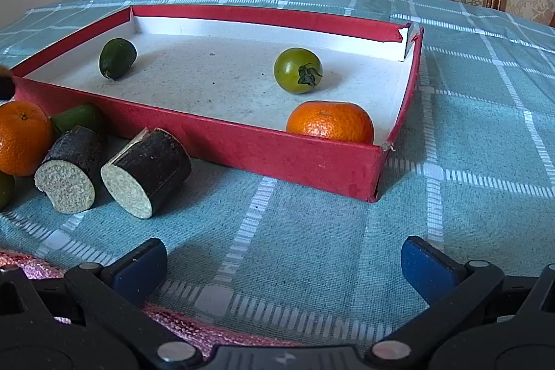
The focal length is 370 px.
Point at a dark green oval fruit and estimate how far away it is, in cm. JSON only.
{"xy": [117, 56], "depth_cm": 28.1}
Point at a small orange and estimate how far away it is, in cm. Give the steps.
Position in the image: (332, 120)
Edge pixels: (290, 115), (372, 124)
Span in pixels = √((372 - 290)² + (124 - 115)²) = 82 px
Physical span ≈ 4.3 cm
Depth = focal length × physical span / span in pixels = 370 × 4.3 / 82 = 19.4 cm
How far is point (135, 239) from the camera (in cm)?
16.2
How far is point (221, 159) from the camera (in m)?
0.199
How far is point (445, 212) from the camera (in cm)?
17.5
